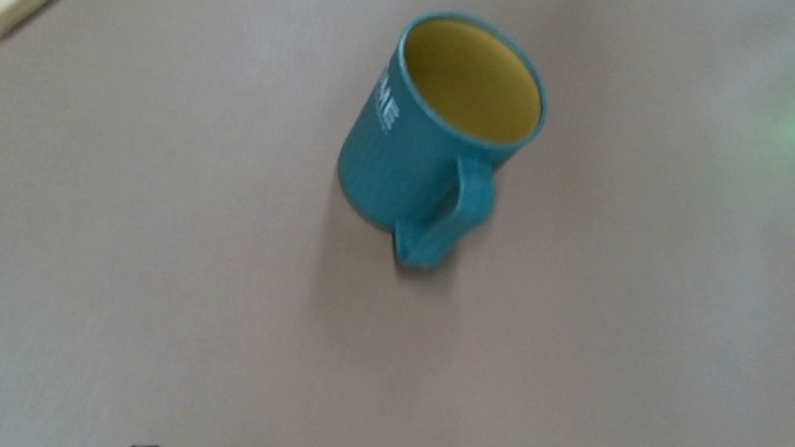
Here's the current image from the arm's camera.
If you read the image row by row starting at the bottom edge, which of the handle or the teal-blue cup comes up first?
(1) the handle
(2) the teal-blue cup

1

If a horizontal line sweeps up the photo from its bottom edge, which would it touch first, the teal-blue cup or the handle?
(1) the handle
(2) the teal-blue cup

1

